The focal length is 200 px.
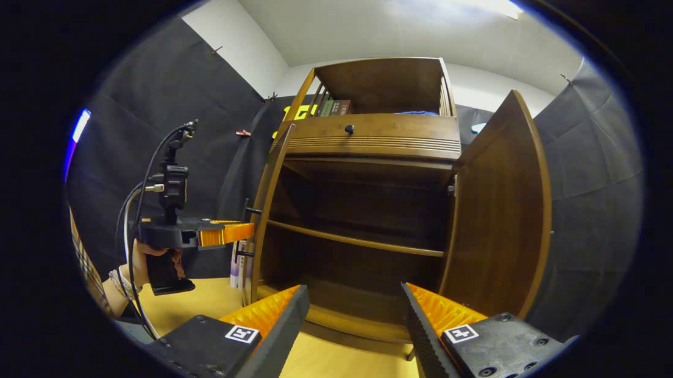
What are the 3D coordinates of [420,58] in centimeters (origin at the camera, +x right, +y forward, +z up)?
(32.6, 57.2, 62.2)

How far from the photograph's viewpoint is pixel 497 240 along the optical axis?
162mm

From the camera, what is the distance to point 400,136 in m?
0.47

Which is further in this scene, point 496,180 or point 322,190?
point 322,190

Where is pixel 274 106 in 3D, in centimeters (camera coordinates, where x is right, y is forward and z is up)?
(-48.4, 130.4, 71.3)

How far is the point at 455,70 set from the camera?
1424mm

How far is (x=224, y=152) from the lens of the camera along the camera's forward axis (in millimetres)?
1075

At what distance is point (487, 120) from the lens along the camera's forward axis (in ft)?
2.92

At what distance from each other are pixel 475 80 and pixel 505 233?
7.095ft

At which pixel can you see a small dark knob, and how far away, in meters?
[347,129], 0.513 meters

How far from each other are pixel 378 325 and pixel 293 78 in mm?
2555

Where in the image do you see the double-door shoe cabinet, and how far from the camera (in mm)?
(365, 218), 828 mm

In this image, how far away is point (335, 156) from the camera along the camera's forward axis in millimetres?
539

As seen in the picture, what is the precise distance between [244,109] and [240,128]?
0.574 ft

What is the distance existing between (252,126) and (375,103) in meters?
0.88

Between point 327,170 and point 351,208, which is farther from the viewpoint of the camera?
point 351,208

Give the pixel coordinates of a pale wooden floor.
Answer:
(341,375)

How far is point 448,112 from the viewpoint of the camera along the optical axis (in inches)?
21.45

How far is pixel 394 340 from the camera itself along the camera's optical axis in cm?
33.5

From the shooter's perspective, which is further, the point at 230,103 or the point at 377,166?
the point at 230,103
